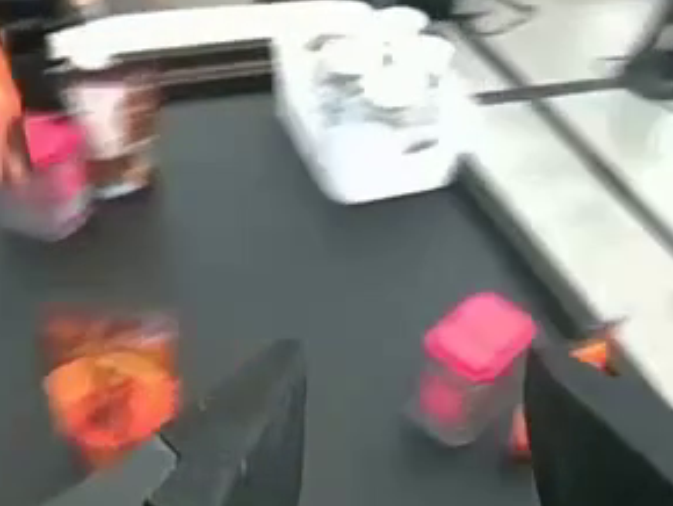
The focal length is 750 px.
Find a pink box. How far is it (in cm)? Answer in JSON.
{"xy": [476, 342], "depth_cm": 48.1}
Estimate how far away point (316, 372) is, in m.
0.552
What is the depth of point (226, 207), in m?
0.672
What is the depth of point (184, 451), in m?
0.071
